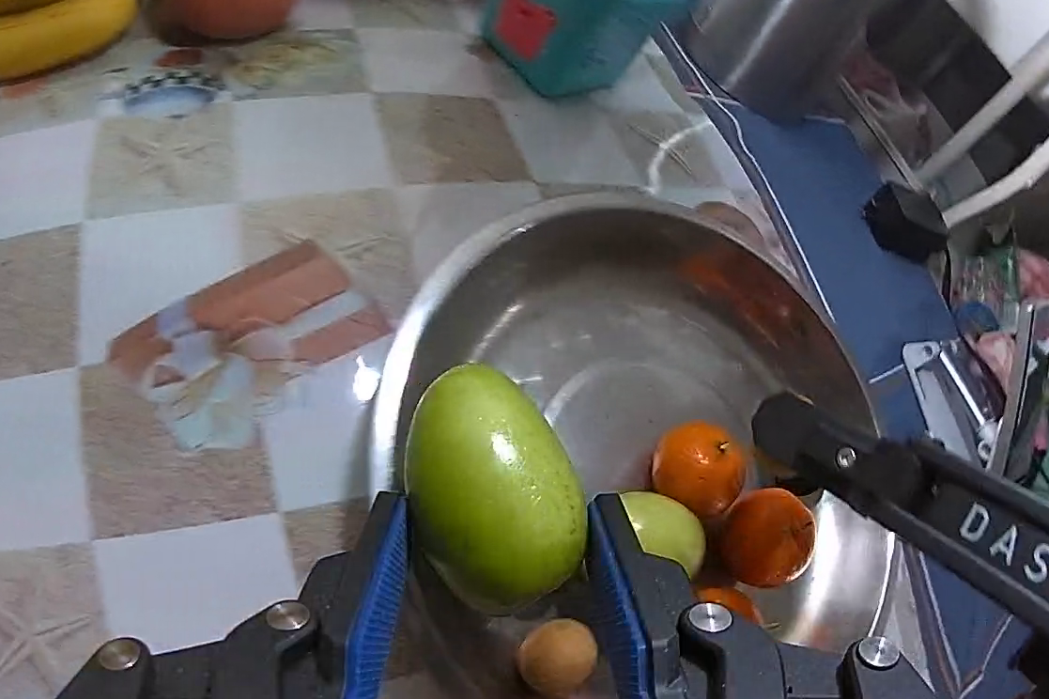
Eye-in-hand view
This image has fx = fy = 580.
- Is the green fruit @ (493,489) more than 0.61 in in width? Write 1 for yes and 0 for no.
- 1
- checking depth order, the steel bowl or the green fruit @ (493,489) nearer the camera?
- The green fruit
